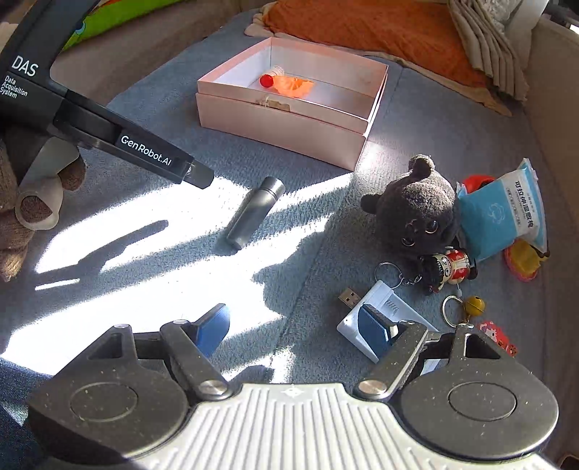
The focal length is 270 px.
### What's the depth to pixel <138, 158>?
about 14.0 cm

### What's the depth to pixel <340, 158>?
about 27.4 cm

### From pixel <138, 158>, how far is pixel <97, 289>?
about 13.2 cm

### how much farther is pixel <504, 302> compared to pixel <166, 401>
about 16.3 cm

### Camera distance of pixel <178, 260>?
about 21.6 cm

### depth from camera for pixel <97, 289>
about 19.2 cm

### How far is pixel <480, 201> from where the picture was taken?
about 20.4 cm

